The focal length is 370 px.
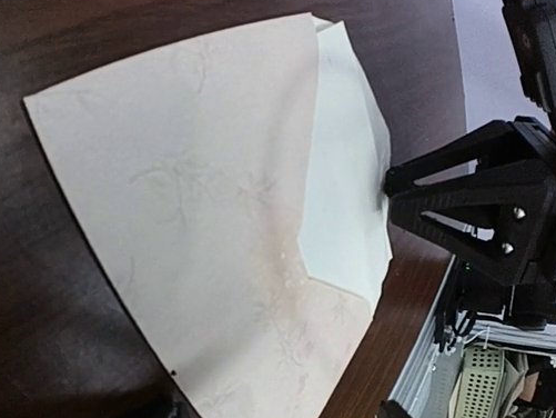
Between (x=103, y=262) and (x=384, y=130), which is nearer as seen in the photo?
(x=103, y=262)

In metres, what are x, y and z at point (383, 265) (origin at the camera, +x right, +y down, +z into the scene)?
(0.062, 0.032, 0.211)

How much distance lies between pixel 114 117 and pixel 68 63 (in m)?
0.016

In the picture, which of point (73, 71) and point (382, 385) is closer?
point (73, 71)

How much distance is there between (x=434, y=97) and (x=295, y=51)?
0.234m

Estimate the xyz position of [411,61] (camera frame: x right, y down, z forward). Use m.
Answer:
(0.099, -0.110, 0.253)

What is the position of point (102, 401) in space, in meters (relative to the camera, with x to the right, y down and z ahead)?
(-0.041, 0.045, 0.073)

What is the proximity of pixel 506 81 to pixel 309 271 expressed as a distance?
52.2 cm

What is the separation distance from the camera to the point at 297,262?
13.7cm

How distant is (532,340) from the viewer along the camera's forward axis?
0.584 meters

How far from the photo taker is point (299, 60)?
131 mm

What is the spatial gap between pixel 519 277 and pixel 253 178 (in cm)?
15.1

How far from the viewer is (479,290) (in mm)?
406

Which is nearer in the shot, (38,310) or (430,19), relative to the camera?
(38,310)

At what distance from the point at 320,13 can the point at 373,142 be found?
0.244 feet

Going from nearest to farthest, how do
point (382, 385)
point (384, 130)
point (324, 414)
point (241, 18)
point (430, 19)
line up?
point (241, 18) → point (324, 414) → point (384, 130) → point (382, 385) → point (430, 19)

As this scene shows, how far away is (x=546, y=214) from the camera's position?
144 millimetres

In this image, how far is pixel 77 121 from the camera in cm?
6.8

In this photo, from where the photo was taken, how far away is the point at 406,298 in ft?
0.857

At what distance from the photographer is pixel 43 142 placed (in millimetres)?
62

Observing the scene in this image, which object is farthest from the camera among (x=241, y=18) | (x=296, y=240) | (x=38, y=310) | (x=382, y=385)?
(x=382, y=385)

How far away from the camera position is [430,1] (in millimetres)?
319

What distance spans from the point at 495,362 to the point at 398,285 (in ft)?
1.820
